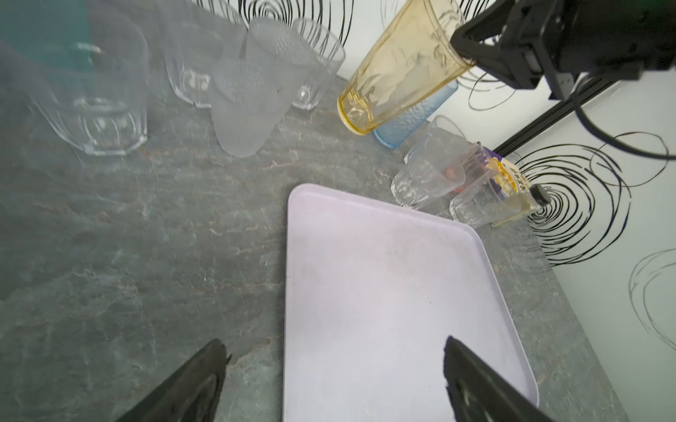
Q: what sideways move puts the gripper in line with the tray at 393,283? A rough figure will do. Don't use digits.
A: eight centimetres to the right
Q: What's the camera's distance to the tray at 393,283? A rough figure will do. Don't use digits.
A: thirty-two centimetres
